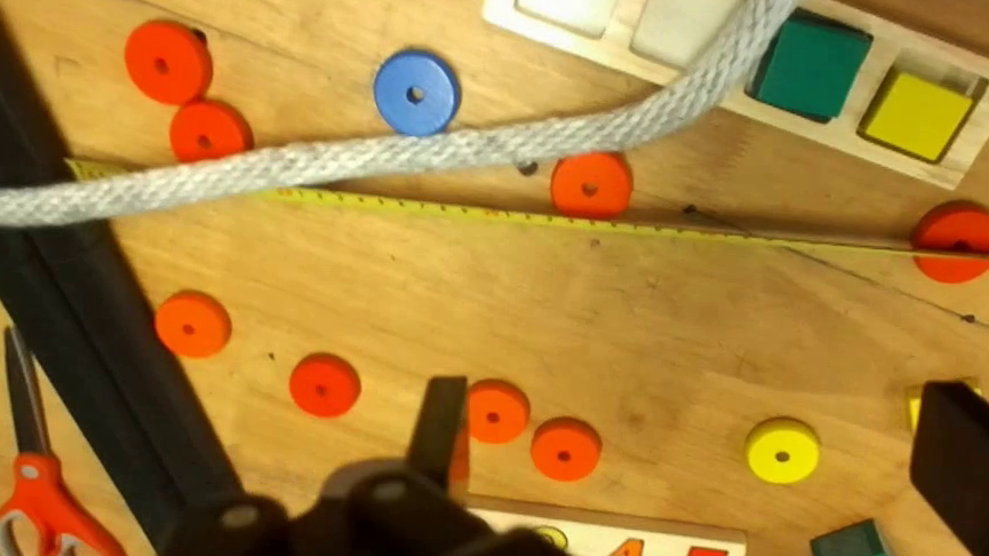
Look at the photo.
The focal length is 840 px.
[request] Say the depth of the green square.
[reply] 32.7 cm
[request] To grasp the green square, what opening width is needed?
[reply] 3.6 cm
